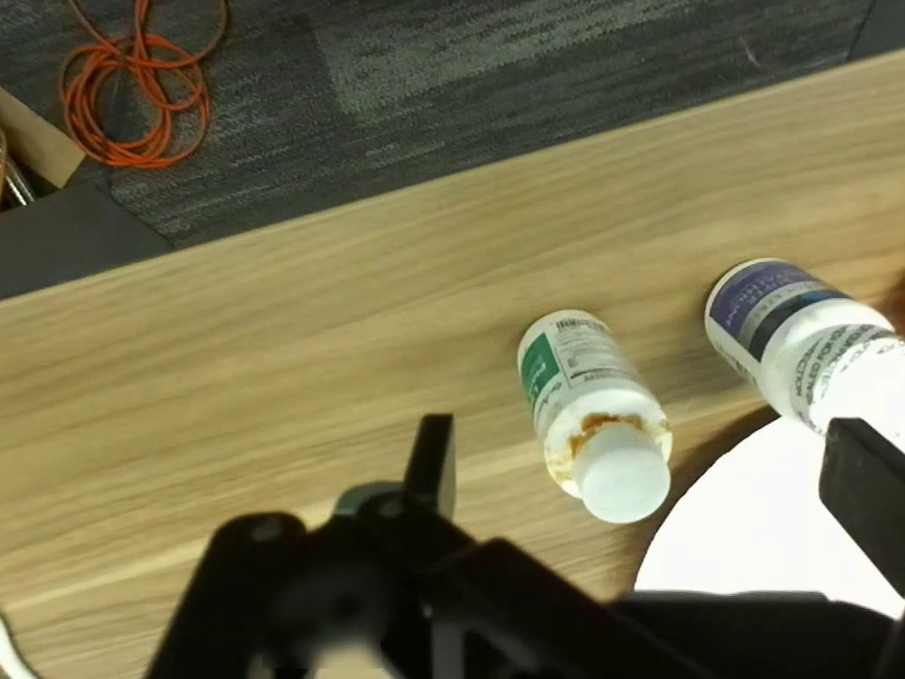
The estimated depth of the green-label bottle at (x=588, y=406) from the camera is 214mm.
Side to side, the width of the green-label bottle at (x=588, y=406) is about 39mm.
